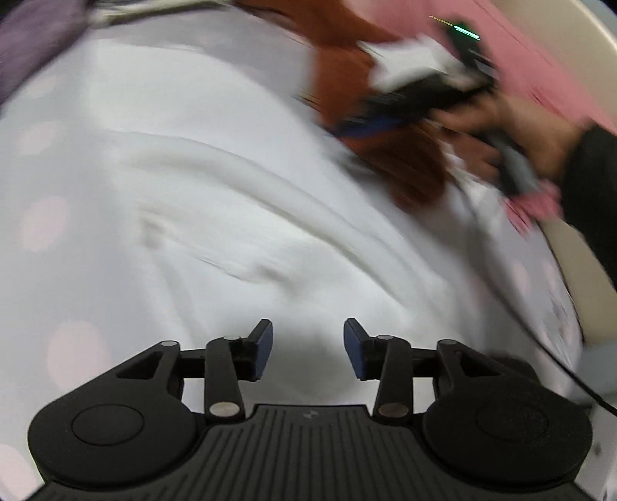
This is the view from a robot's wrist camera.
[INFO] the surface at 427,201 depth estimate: 383 mm
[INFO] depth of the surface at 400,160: 366 mm
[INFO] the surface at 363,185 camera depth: 369 mm
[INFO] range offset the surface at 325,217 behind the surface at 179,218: 67 mm
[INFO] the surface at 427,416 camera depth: 53 mm
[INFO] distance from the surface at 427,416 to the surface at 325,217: 289 mm
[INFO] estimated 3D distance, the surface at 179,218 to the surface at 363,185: 234 mm
